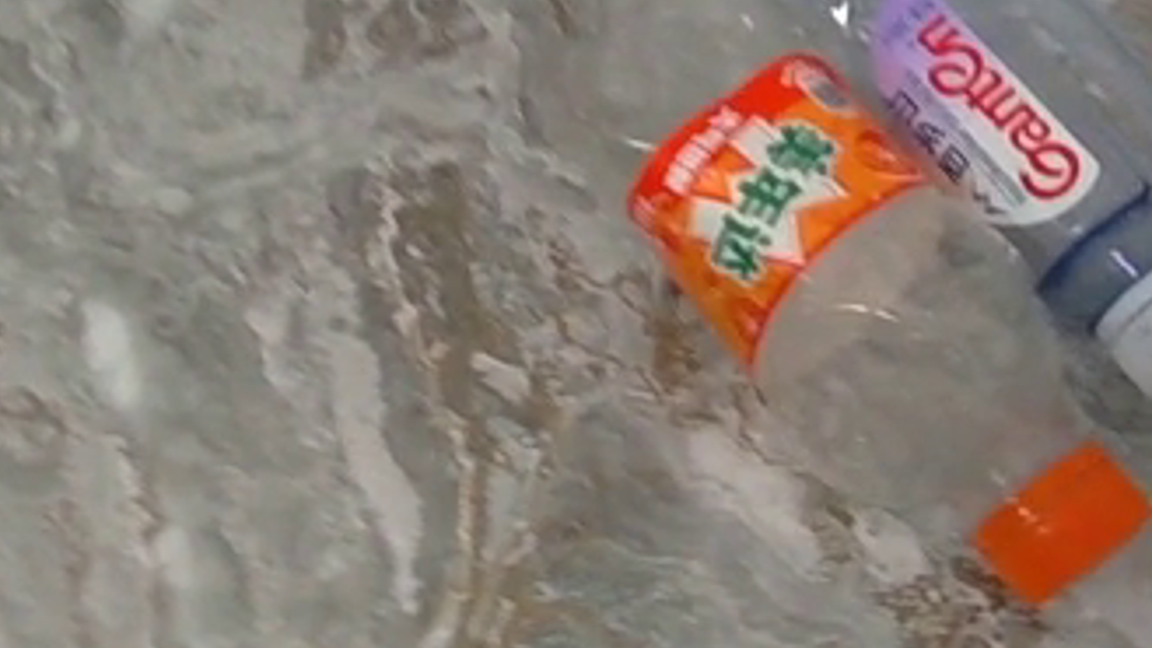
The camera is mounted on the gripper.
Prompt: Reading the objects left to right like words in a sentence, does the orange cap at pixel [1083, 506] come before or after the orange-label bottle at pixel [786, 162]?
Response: After

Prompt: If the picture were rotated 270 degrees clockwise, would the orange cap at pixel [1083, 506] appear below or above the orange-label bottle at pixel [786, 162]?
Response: Above

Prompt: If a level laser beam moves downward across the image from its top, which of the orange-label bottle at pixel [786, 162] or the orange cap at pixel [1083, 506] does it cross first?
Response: The orange-label bottle

